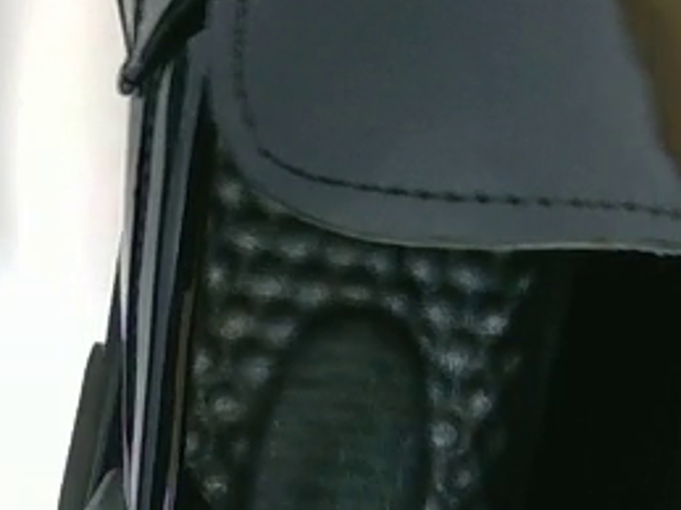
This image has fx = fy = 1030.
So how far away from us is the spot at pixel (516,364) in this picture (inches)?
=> 6.7
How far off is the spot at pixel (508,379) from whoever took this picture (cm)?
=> 17.0
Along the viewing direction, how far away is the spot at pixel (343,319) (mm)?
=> 166
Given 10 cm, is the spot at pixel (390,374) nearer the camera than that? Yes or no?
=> No
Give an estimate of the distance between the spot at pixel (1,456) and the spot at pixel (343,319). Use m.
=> 0.183
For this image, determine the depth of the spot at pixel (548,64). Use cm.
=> 10.4
